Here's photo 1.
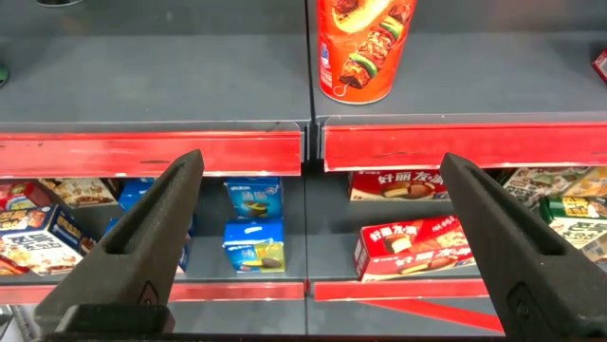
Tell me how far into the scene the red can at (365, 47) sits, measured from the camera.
23.5 centimetres
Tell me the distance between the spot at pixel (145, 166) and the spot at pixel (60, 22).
25.3 centimetres
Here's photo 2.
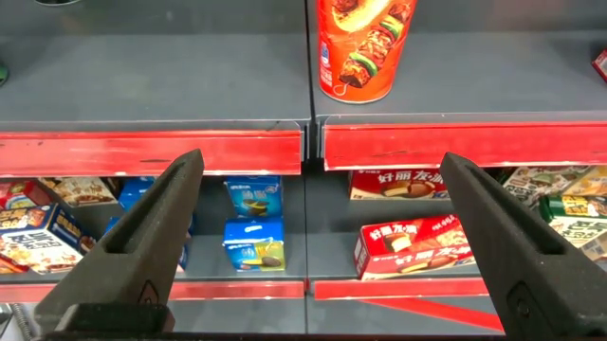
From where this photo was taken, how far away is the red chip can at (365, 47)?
23.5 centimetres
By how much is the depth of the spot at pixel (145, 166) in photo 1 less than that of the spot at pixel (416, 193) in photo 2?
41.0 centimetres
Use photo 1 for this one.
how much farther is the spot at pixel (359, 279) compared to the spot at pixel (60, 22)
22.3 centimetres
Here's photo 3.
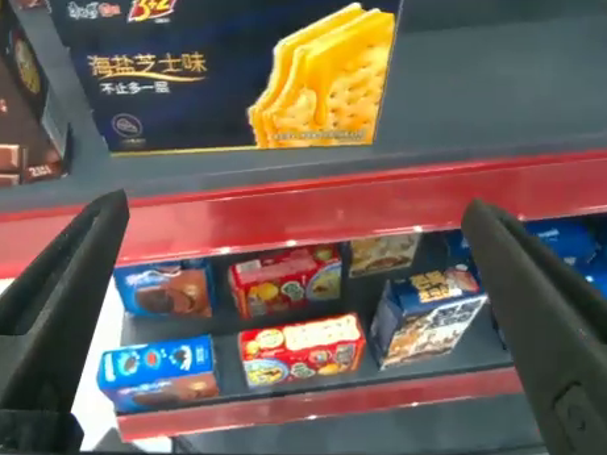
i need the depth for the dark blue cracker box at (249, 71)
21.5 centimetres
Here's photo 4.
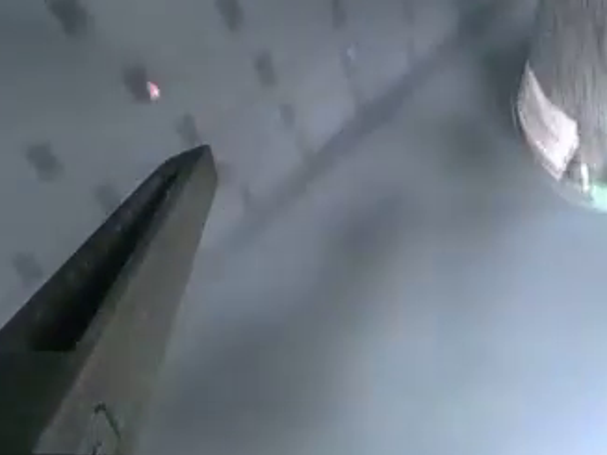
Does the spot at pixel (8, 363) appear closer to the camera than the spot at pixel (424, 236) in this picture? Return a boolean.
True
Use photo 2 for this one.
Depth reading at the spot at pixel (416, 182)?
65.7 centimetres
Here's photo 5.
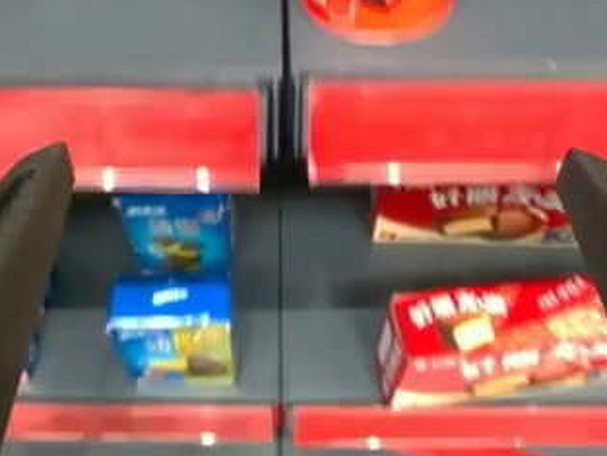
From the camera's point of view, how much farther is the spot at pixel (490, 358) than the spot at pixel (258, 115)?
27.4 centimetres
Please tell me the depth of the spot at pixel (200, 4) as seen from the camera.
28.0 centimetres
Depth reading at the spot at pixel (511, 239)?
69.8 centimetres
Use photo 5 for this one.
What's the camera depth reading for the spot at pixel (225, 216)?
57.4 centimetres
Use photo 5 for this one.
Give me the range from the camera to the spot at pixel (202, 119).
25.7 centimetres
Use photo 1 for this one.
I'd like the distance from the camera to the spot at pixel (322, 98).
27.9 centimetres
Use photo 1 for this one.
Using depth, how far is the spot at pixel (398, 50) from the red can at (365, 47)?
2.9 centimetres
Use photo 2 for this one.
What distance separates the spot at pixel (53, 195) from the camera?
64.2 centimetres
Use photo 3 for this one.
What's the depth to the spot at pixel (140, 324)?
58.8 centimetres
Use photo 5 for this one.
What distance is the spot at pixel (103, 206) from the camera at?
70.8 centimetres
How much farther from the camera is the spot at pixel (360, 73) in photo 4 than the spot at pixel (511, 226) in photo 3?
7.3 centimetres
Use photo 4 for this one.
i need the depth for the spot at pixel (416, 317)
19.6 centimetres
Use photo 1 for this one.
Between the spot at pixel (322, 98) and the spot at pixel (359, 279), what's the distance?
42.5 centimetres
